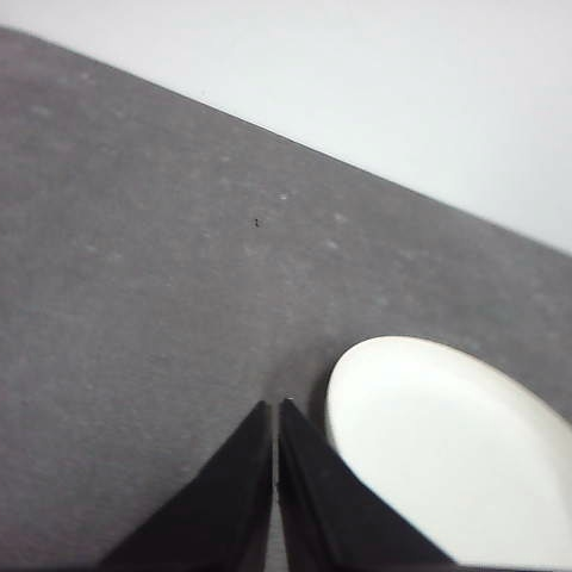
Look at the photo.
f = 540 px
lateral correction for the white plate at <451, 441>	right
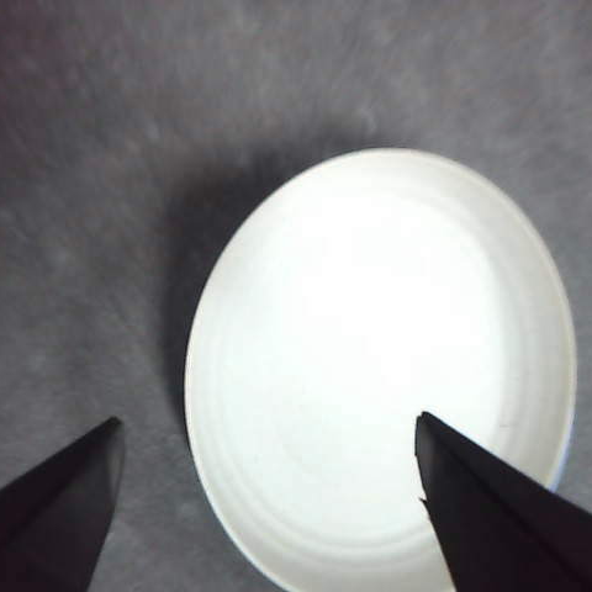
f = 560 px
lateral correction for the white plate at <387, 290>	right
